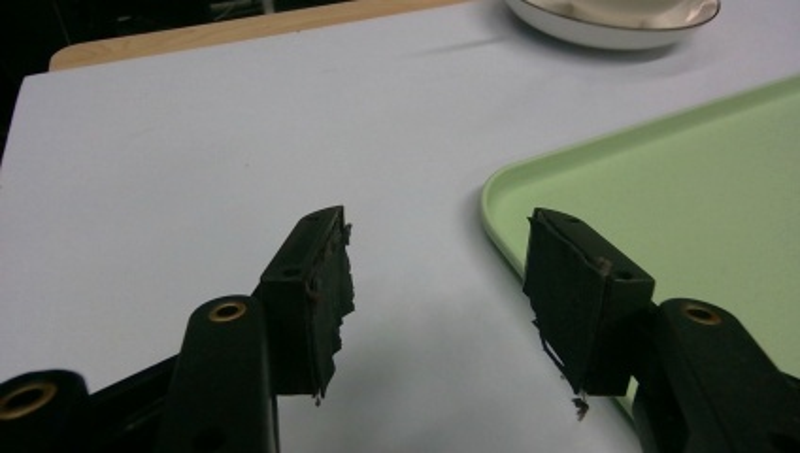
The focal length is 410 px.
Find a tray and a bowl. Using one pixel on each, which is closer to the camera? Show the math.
Tray: at (682, 184), depth ≈ 22.7 cm
Bowl: at (604, 23), depth ≈ 29.5 cm
Depths: 22.7 < 29.5
Closer: tray
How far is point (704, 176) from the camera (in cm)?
23.2
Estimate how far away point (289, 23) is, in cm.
40.5
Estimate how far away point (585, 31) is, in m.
0.304
